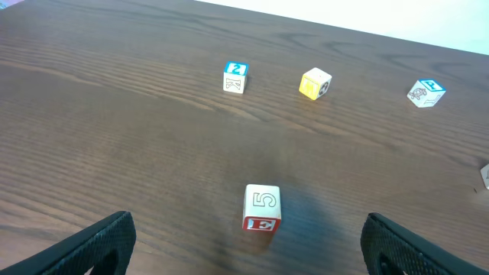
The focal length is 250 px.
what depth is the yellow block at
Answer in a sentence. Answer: I'd say 35.0 centimeters.
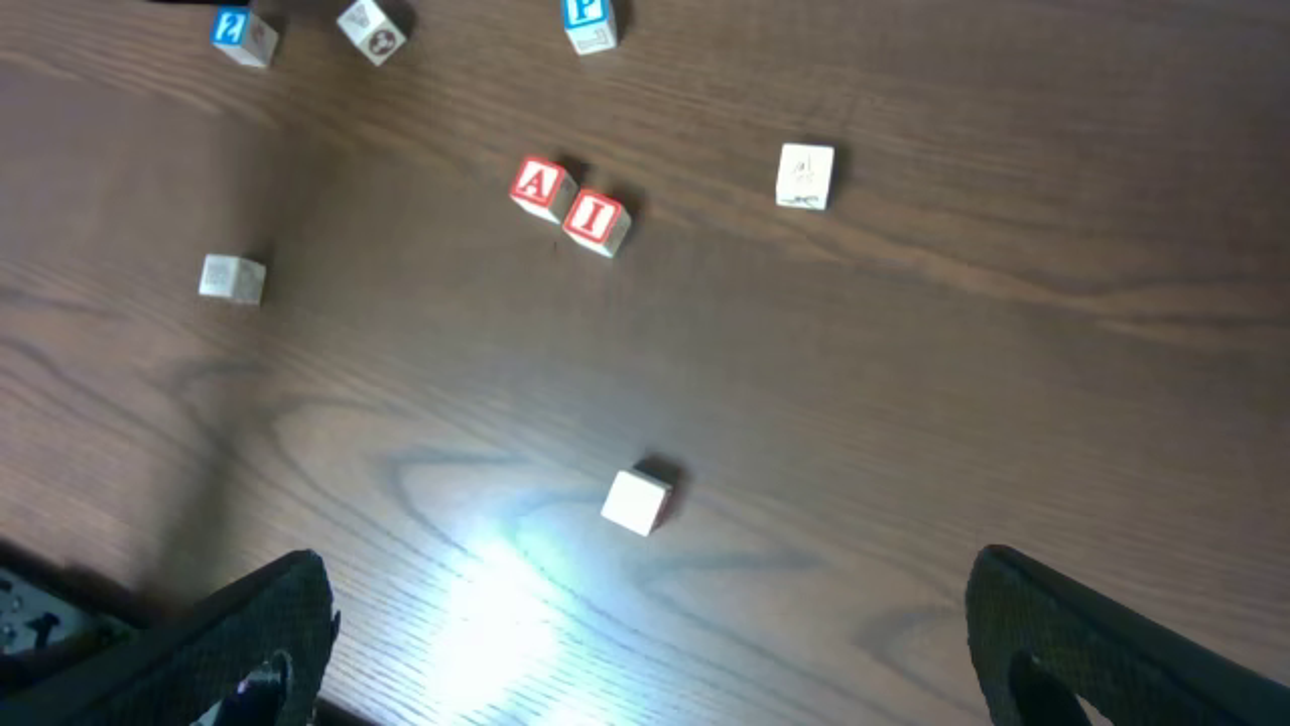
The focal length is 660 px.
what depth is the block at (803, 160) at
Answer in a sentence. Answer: I'd say 39.3 centimeters.
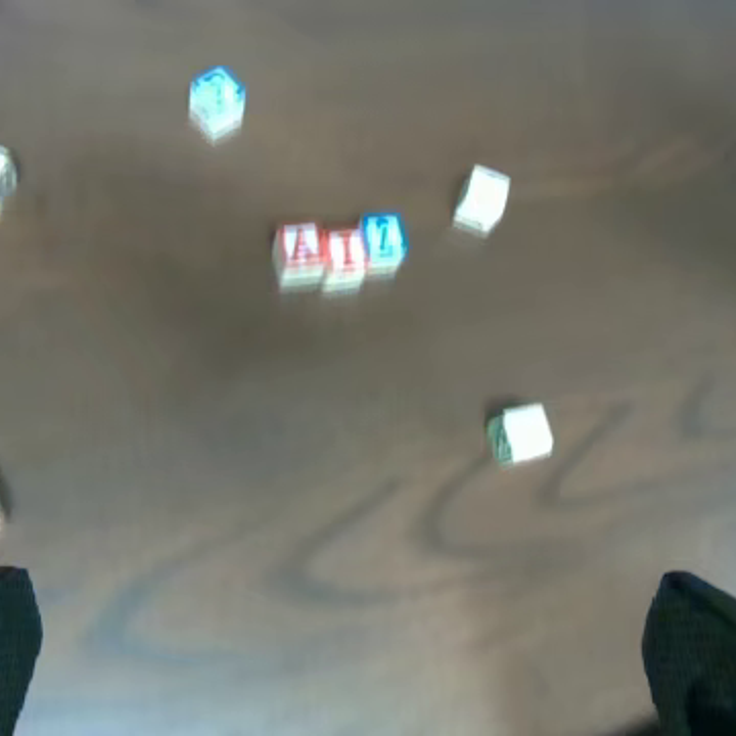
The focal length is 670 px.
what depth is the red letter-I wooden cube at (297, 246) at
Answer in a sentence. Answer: I'd say 45.3 centimeters.
